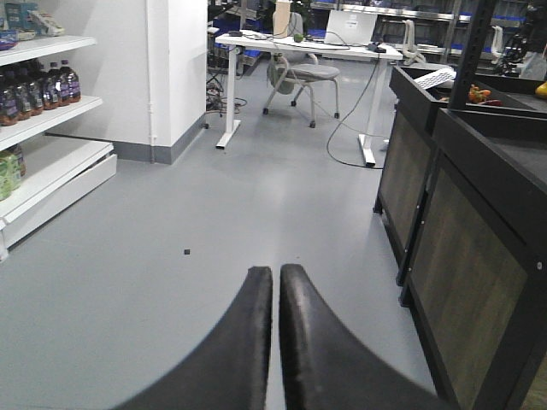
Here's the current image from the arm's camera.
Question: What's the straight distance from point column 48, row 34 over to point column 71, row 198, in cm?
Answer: about 81.8 cm

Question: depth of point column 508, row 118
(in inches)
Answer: about 44.5 in

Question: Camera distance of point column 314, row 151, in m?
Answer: about 3.100 m

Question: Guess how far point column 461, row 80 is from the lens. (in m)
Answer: about 1.268 m

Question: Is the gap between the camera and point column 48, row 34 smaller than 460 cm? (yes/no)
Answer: yes

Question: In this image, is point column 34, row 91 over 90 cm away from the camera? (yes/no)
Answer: yes

